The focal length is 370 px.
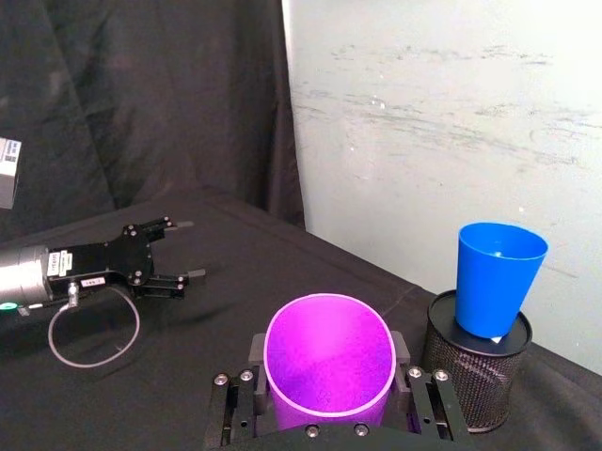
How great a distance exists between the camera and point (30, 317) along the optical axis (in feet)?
1.609

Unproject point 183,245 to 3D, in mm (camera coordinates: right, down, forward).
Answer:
(-205, 34, 652)

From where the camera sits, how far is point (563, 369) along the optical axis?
387 millimetres

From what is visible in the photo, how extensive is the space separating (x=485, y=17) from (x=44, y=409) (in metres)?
0.792

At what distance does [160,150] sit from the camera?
2.734 ft

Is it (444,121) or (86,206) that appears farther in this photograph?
(86,206)

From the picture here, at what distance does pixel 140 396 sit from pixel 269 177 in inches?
29.45

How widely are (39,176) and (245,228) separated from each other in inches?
15.35

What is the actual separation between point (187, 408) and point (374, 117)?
0.690 meters

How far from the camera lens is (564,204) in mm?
591

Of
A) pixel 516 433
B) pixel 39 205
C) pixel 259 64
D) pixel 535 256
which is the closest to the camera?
pixel 535 256

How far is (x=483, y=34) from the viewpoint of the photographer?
1.974 feet

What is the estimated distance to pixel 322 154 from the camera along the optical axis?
1009 millimetres

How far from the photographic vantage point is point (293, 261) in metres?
0.595

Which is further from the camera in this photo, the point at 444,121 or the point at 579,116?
the point at 444,121

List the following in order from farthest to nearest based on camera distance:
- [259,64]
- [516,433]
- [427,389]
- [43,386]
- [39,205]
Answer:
[259,64]
[39,205]
[43,386]
[516,433]
[427,389]

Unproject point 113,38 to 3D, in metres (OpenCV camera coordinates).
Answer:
(-0.361, -0.364, 0.709)

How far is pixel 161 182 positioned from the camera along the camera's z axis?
863 millimetres

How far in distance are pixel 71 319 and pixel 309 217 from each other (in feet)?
2.479

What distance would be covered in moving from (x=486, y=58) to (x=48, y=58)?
2.486 feet

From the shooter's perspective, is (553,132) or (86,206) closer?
(553,132)

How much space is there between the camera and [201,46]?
80.0cm

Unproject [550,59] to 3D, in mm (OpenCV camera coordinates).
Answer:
(371, -247, 544)
